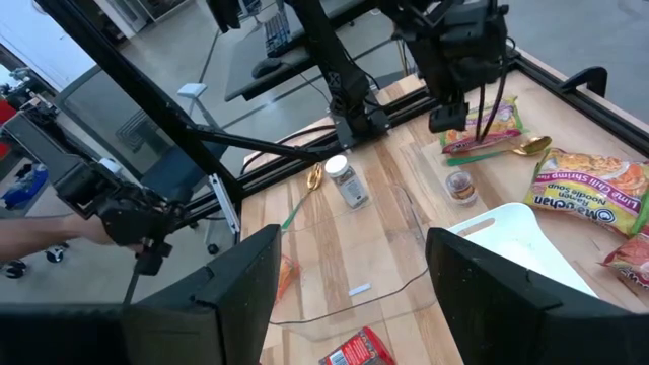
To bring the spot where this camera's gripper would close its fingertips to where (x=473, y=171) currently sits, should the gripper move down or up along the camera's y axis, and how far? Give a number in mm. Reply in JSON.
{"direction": "up", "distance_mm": 41}

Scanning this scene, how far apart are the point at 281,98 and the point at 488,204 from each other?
2.743 meters

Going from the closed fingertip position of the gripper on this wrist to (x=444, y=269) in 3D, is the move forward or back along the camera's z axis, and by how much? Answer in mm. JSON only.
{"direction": "back", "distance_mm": 18}

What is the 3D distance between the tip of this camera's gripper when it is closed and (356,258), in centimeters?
50.1

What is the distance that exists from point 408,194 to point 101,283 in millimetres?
2637

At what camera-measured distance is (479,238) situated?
1.562 feet

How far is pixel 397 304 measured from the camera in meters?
0.506

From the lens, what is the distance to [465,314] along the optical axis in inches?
3.21

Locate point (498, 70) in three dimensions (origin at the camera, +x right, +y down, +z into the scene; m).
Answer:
(0.248, -0.163, 0.469)

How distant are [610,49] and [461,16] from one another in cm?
206.9

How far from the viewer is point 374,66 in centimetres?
263.7

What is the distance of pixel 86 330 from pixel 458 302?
0.079 m

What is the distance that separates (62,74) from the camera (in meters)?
3.574

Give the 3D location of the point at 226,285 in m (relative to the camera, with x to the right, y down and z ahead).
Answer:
(-0.020, 0.020, 0.065)

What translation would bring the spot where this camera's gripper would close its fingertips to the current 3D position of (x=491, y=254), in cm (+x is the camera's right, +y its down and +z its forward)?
(3.1, -0.1, -2.8)

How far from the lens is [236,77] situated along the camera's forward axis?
4.256 ft

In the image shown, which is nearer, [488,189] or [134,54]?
[488,189]

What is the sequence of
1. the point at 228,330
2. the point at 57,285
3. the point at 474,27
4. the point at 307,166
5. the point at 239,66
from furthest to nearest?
the point at 57,285, the point at 239,66, the point at 307,166, the point at 474,27, the point at 228,330

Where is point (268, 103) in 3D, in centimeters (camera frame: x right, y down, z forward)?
(-53.5, -75.4, 310.4)

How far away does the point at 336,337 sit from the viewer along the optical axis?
0.515 meters

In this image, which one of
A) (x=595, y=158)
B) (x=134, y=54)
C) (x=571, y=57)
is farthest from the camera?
(x=134, y=54)

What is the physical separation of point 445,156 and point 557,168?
0.667ft

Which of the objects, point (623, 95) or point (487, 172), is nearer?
point (487, 172)

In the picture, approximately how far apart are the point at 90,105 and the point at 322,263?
72.71 inches

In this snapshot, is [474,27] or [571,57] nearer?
[474,27]

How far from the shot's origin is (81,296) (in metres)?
2.430

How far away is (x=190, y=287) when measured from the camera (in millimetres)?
65
